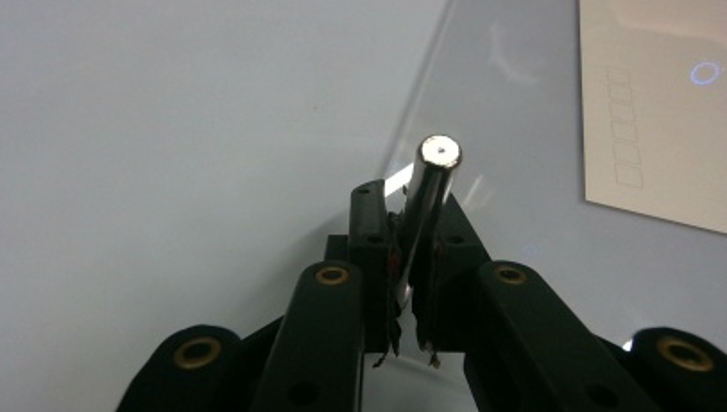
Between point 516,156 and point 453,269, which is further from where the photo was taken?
point 516,156

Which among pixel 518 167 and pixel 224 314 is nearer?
pixel 224 314

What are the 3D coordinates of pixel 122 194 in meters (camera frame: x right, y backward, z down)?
(-0.080, -0.129, -0.004)

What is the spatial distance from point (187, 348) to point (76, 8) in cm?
19.6

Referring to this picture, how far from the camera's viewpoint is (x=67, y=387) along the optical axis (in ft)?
0.325

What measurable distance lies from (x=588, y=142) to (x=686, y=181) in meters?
0.035

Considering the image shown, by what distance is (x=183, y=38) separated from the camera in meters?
0.169

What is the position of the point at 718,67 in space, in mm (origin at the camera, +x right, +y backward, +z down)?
(155, -169, -61)

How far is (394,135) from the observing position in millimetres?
145

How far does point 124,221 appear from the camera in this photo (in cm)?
12.4

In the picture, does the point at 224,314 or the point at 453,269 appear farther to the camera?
the point at 224,314

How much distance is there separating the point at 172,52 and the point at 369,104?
88 millimetres

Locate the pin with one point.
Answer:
(430, 190)

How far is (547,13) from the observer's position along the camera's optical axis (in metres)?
0.186

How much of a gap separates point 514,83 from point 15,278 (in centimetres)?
18.7

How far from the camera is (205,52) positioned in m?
0.164

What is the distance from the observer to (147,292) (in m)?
0.112

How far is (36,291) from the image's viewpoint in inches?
4.38
